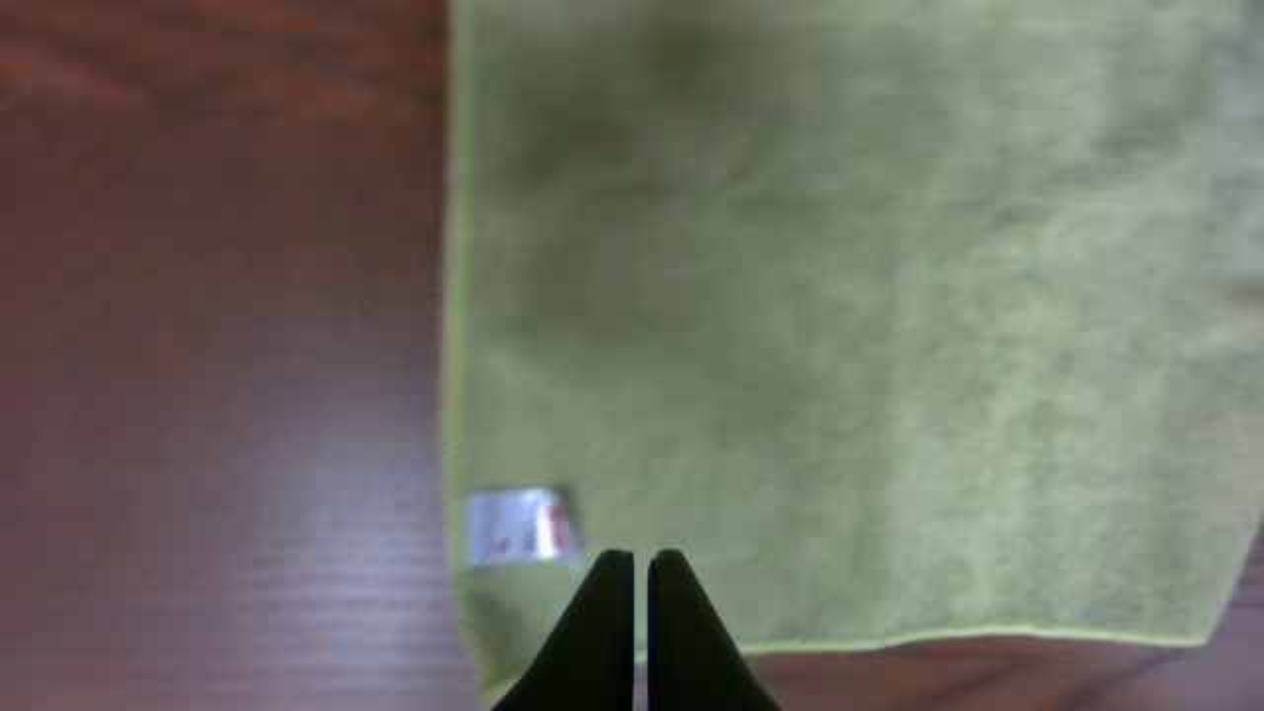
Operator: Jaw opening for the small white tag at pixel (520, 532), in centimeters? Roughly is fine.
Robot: 3 cm.
